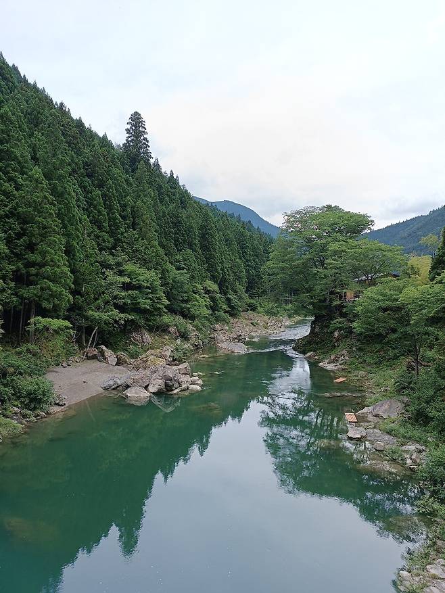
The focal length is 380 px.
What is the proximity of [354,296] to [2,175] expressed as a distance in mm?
27147

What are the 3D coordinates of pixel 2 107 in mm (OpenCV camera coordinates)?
(-16045, -13753, 27609)

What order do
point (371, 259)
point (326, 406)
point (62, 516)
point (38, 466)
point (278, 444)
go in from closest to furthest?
point (62, 516) < point (38, 466) < point (278, 444) < point (326, 406) < point (371, 259)

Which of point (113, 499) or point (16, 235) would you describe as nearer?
point (113, 499)

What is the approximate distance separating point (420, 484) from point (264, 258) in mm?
63378

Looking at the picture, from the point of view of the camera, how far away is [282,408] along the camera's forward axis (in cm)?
1933

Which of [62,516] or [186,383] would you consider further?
[186,383]

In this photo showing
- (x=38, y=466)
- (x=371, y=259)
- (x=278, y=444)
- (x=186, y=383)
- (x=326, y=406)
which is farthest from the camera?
(x=371, y=259)

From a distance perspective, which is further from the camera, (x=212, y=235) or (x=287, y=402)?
(x=212, y=235)

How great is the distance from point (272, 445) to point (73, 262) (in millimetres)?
17012

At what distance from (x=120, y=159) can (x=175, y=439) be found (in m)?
45.8

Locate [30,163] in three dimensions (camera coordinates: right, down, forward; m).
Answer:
(-12.29, -8.54, 24.28)

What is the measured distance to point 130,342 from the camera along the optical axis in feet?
95.2

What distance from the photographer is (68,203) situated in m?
25.6

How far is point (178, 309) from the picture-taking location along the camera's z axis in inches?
1499

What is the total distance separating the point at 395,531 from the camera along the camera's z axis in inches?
372

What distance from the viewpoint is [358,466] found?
12547 mm

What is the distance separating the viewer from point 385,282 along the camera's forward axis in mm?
21891

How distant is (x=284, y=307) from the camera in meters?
33.8

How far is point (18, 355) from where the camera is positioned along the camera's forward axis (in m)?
19.7

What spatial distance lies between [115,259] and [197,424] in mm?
17614

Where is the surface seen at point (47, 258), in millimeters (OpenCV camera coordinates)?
(-9468, -2051, 20516)

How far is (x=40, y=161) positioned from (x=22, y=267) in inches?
437
